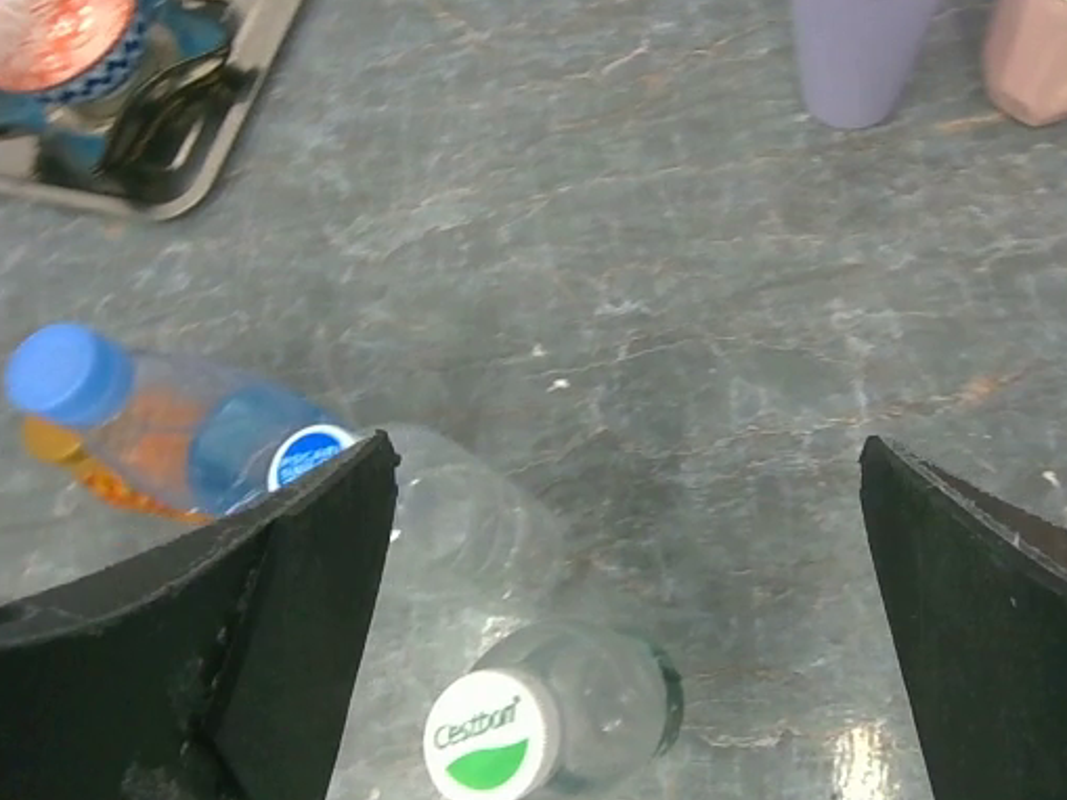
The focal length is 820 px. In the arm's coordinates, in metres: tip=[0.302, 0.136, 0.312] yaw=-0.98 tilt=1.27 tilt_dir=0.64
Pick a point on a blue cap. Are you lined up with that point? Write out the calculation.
Blue cap: pixel (70, 378)
Where the gripper would land if lowered vertically: (728, 608)
Gap right in the picture ≈ -0.198 m
Gap up in the picture ≈ 0.055 m
Picture right, in the arm's axes = (cos(yaw), sin(yaw)) = (cos(-0.98), sin(-0.98)) = (0.557, -0.830)
Picture up, in the arm's axes = (-sin(yaw), cos(yaw)) = (0.830, 0.557)
Move = gap right × picture right + gap up × picture up = -0.198 × (0.557, -0.830) + 0.055 × (0.830, 0.557) = (-0.065, 0.195) m
New position = tip + move = (0.302, 0.136) + (-0.065, 0.195) = (0.237, 0.331) m
Distance to move = √((-0.065)² + 0.195²) = 0.206 m
Lined up (within 0.02 m)? 0.206 ≥ 0.02, so no
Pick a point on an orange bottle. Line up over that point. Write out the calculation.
Orange bottle: pixel (42, 445)
Where the gripper would land if lowered vertically: (728, 608)
Gap right in the picture ≈ -0.309 m
Gap up in the picture ≈ 0.067 m
Picture right, in the arm's axes = (cos(yaw), sin(yaw)) = (cos(-0.98), sin(-0.98)) = (0.557, -0.830)
Picture up, in the arm's axes = (-sin(yaw), cos(yaw)) = (0.830, 0.557)
Move = gap right × picture right + gap up × picture up = -0.309 × (0.557, -0.830) + 0.067 × (0.830, 0.557) = (-0.117, 0.294) m
New position = tip + move = (0.302, 0.136) + (-0.117, 0.294) = (0.185, 0.430) m
Distance to move = √((-0.117)² + 0.294²) = 0.316 m
Lined up before the move (within 0.02 m)? 0.316 ≥ 0.02, so no
